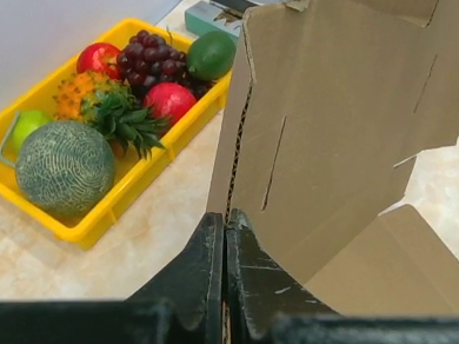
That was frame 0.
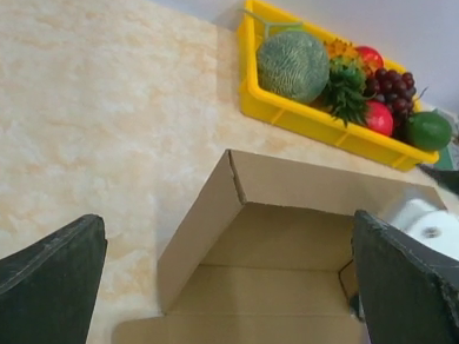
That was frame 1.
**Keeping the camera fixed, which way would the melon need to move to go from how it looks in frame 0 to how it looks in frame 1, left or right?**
right

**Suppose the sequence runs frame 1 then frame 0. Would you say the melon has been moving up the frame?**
no

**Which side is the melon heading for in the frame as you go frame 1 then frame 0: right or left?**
left

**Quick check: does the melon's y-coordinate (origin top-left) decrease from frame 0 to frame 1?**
yes

